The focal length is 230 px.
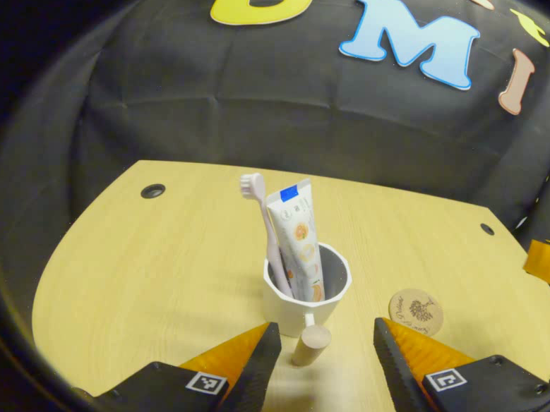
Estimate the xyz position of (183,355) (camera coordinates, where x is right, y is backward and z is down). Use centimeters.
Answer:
(-11.6, -18.6, 18.4)

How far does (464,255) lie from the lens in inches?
12.89

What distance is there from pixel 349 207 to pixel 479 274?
32.2 centimetres

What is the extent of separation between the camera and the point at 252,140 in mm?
581

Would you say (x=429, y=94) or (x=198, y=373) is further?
(x=429, y=94)

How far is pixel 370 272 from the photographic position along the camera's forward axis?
11.88 inches

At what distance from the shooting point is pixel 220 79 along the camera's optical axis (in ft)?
1.619

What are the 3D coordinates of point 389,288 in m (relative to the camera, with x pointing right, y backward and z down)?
(0.161, -0.274, 0.136)

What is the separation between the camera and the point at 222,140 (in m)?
0.589

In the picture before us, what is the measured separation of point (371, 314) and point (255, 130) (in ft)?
1.756

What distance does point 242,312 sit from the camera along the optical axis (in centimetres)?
24.8

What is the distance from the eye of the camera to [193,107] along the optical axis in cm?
54.1

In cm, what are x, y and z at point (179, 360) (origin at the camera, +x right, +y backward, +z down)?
(-12.1, -17.9, 18.8)

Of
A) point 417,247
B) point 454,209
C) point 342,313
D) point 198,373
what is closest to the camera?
point 198,373

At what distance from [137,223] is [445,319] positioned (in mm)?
549

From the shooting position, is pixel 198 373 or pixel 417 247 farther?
pixel 417 247

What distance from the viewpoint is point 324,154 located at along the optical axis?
1.899 feet

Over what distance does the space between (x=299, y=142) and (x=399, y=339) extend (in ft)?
1.818

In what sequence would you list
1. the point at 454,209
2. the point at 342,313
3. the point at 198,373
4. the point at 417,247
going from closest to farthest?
1. the point at 198,373
2. the point at 342,313
3. the point at 417,247
4. the point at 454,209

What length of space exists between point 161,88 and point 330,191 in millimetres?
584

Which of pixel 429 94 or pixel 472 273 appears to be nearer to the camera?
pixel 472 273

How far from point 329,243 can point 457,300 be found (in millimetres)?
250

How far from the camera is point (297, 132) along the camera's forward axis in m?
0.557
